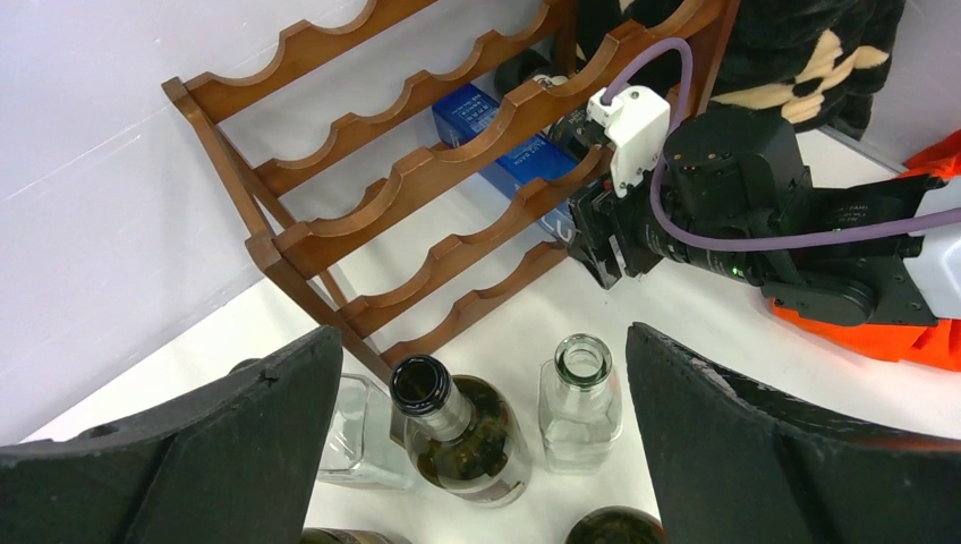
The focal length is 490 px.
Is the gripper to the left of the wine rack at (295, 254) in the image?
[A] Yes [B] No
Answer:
[B] No
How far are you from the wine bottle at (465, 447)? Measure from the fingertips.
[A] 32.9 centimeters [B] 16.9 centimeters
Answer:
[B] 16.9 centimeters
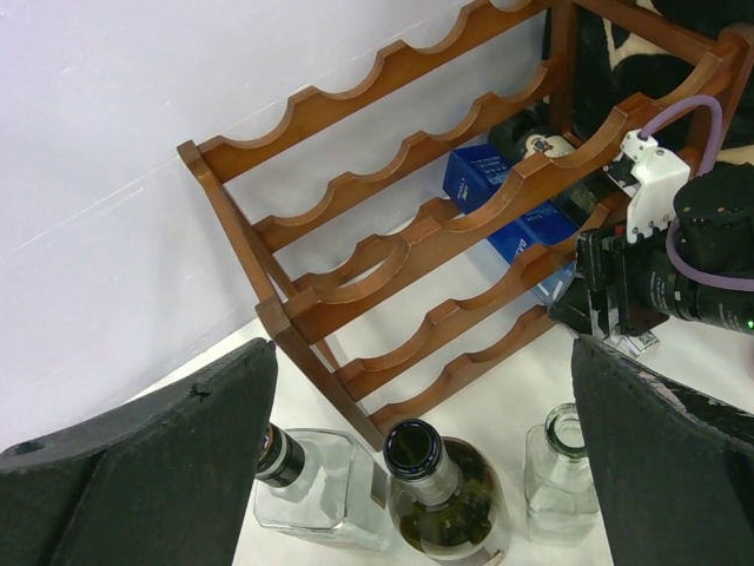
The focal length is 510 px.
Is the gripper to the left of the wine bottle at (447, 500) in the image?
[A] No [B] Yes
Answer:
[B] Yes
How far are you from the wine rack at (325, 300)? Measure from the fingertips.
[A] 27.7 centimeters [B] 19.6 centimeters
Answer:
[B] 19.6 centimeters
